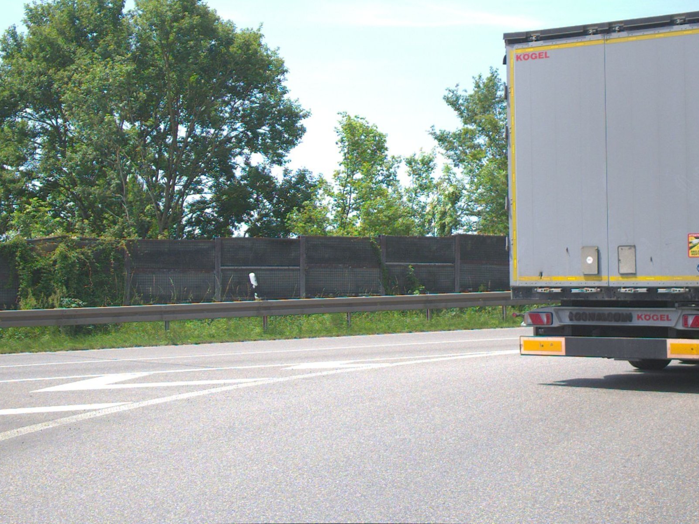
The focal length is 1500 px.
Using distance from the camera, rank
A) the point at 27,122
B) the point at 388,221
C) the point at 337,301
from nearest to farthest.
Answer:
the point at 337,301
the point at 388,221
the point at 27,122

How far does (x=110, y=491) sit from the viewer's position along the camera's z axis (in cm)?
935

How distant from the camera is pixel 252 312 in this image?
96.1 ft

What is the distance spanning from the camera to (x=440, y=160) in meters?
37.4

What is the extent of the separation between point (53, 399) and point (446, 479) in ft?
23.0

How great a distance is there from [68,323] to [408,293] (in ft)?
27.8

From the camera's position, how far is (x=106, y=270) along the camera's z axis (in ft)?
96.1

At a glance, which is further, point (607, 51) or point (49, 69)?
point (49, 69)

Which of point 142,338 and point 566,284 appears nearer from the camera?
point 566,284

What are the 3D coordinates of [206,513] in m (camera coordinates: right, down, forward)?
(-0.81, 1.43, 8.54)

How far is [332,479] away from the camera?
32.8 ft

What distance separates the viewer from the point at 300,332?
29632 mm

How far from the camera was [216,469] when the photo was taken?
34.1ft

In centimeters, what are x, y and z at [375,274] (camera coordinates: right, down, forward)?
(58, 28, 3261)

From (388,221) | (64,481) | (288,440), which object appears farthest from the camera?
(388,221)

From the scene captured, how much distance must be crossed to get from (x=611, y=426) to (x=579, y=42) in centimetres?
479

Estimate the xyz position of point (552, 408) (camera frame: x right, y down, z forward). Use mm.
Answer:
(1982, 1423, 14617)

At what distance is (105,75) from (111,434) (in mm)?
25458

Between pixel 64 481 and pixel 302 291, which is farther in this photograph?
pixel 302 291

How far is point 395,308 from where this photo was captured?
31.1 meters

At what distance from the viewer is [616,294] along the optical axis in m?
15.9

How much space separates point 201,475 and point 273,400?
5608mm

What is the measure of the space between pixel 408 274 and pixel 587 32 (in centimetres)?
1732
